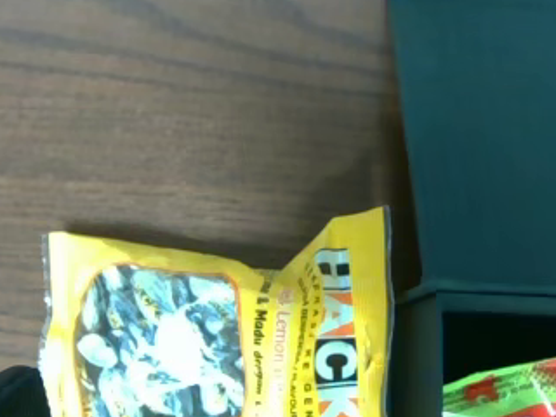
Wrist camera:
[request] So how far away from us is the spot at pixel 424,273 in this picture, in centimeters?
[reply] 18.8 centimeters
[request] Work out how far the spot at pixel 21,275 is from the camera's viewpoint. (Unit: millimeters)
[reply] 273 millimeters
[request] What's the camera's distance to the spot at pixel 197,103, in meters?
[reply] 0.291 meters
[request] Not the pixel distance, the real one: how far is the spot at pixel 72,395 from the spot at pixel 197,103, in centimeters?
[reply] 14.9 centimeters
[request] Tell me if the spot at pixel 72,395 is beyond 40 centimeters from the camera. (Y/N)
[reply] N
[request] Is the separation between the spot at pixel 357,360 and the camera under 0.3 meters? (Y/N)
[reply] Y
